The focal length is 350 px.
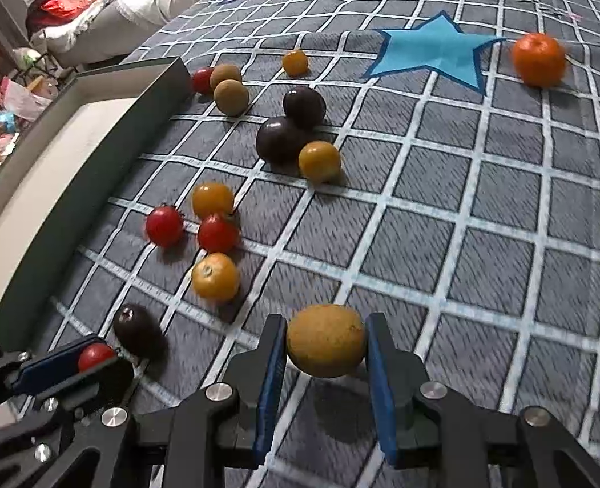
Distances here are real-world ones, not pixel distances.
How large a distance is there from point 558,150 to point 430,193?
0.084 meters

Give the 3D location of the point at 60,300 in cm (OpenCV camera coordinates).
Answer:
(-16.5, 3.9, 19.9)

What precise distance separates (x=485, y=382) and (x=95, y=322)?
20.4 cm

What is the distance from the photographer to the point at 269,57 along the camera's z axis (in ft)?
0.893

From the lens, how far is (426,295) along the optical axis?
0.138 m

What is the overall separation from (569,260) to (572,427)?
7.4 centimetres

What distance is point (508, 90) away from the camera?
0.604ft

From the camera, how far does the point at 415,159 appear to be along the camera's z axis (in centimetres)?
17.6

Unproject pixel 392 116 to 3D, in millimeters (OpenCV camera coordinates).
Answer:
(54, -76, 195)

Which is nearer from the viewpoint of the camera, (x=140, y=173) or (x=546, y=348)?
(x=546, y=348)

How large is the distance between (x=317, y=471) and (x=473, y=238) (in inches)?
4.69

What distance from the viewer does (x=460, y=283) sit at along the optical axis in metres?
0.136

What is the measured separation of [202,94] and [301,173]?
14.0 centimetres

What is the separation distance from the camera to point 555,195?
0.461 feet

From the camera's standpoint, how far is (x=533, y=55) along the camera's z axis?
16.2 cm

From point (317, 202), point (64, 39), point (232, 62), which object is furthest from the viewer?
point (64, 39)

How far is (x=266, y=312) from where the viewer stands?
0.510 feet

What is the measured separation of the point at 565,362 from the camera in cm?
10.4

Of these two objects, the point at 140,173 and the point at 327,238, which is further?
the point at 140,173

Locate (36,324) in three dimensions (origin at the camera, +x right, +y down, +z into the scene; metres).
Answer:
(-0.189, 0.058, 0.195)

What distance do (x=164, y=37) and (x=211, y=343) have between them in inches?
16.95

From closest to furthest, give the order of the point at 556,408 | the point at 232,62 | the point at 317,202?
the point at 556,408 < the point at 317,202 < the point at 232,62

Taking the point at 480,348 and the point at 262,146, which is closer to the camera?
the point at 480,348
